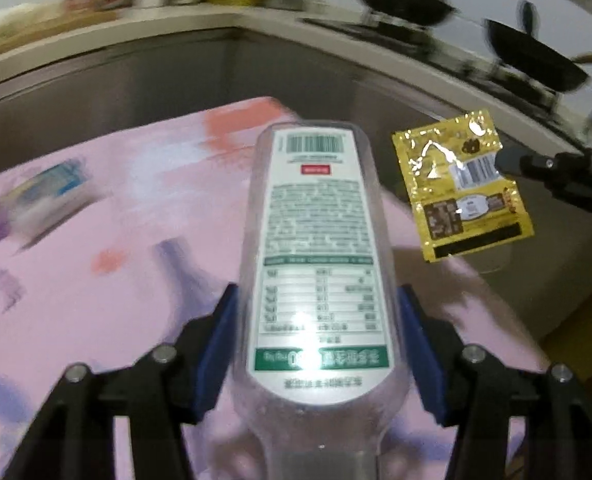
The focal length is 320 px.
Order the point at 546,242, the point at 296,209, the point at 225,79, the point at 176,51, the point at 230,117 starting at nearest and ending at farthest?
the point at 296,209 < the point at 230,117 < the point at 546,242 < the point at 176,51 < the point at 225,79

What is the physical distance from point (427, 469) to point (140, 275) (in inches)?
11.05

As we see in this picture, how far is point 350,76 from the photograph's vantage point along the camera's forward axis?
0.61m

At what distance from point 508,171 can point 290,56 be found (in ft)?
2.12

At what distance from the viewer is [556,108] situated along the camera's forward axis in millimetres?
627

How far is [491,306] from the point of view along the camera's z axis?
0.951ft

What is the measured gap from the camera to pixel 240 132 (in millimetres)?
430

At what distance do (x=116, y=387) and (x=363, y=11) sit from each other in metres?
1.28

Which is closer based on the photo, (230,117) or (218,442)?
(218,442)

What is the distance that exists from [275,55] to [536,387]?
31.75 inches

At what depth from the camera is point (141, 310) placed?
0.749ft

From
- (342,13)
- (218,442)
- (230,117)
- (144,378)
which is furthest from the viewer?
(342,13)

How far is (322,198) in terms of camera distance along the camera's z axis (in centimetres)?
11.5

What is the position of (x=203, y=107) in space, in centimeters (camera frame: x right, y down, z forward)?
(-26.2, -36.2, 80.0)

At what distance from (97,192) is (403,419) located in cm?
36.9

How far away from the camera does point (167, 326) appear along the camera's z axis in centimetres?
22.6

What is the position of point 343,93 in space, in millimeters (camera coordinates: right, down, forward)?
(102, -324, 646)

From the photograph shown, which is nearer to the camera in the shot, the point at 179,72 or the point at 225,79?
the point at 179,72

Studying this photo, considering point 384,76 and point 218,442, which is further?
point 384,76

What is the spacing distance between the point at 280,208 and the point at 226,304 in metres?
0.04

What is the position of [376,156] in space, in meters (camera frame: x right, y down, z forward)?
(0.180, -0.187, 0.677)

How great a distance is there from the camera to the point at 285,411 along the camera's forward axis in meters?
0.08

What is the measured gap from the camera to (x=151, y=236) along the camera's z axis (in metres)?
0.28
